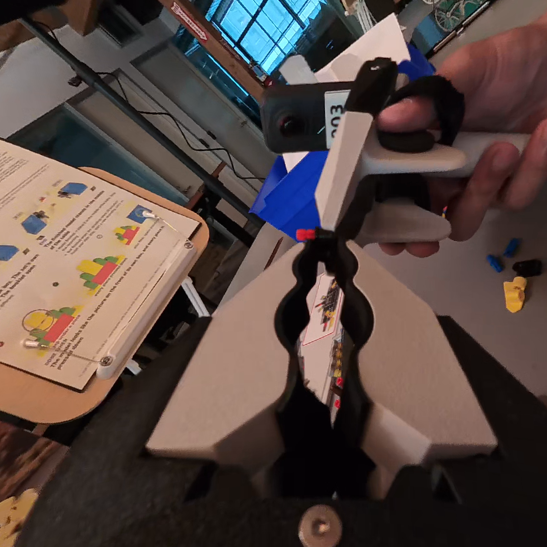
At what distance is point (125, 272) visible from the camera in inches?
20.11

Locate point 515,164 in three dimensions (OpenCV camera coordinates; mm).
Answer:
(126, -56, 167)

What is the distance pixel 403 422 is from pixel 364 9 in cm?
174.2

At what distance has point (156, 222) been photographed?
56.8 centimetres

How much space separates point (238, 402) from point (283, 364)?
0.01m

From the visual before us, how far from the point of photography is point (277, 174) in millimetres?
640

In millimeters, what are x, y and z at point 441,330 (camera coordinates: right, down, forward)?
(44, 15, 85)

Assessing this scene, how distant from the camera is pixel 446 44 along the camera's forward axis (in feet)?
2.09

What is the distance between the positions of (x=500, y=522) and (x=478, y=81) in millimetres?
207

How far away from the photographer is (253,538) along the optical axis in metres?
0.05

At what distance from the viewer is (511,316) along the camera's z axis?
19.0 centimetres

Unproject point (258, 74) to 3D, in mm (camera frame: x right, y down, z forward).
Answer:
(-135, -2391, 4420)

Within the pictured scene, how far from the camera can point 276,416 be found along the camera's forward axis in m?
0.07

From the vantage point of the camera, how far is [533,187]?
0.573 ft

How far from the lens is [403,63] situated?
35.7 centimetres
